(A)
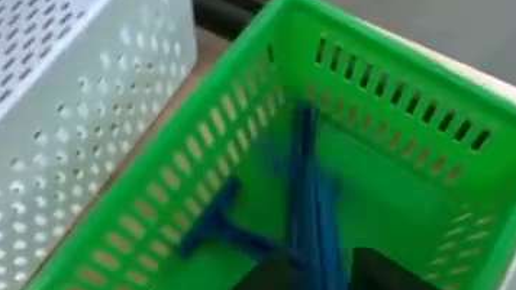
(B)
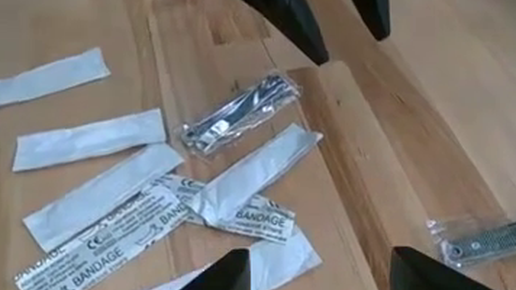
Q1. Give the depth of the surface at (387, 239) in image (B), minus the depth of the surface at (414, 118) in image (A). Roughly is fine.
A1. 7 centimeters

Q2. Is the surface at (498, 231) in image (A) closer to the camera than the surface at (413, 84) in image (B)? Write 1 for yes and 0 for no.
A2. 1

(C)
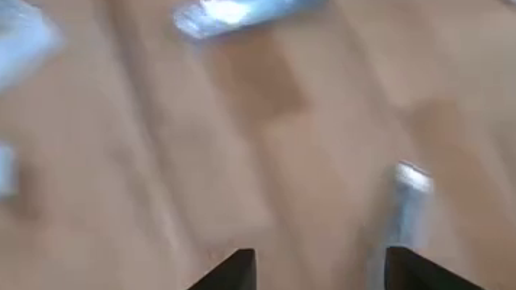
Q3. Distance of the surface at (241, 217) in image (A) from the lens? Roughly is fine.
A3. 20 centimeters

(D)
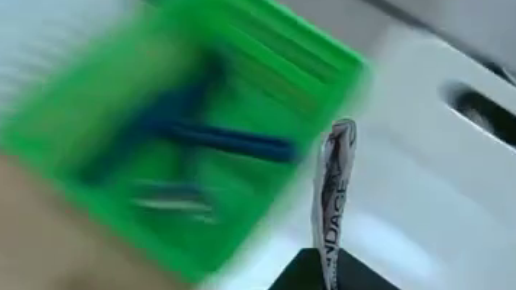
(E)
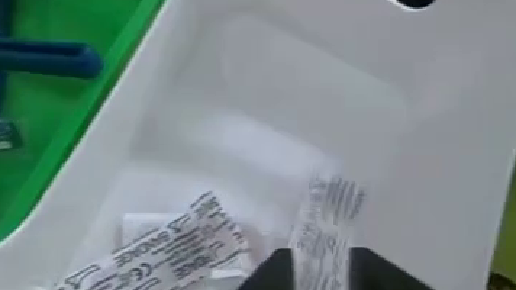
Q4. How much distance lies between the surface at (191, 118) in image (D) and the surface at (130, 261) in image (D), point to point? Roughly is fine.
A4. 9 centimeters

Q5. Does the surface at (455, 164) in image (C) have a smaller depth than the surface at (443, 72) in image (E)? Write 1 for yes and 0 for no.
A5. 0

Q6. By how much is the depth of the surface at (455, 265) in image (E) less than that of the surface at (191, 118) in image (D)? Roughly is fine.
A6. 12 centimeters

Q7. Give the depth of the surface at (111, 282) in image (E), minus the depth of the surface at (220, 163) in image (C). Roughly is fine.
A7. -5 centimeters

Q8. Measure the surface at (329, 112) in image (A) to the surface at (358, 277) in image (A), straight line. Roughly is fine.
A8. 12 centimeters

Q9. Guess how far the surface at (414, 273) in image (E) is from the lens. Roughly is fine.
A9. 17 centimeters

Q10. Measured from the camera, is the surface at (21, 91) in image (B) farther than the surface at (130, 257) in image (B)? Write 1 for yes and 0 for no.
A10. 1

